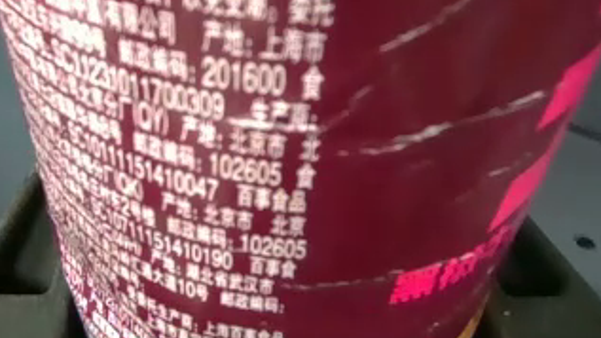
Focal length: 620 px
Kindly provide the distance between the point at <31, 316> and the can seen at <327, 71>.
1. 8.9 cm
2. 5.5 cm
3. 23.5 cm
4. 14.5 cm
2
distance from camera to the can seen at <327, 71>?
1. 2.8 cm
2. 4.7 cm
2
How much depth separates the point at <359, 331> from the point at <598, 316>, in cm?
2.1 cm.
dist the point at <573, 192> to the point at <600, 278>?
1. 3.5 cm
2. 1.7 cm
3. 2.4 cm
1
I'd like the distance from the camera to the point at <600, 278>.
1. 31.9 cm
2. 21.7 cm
2
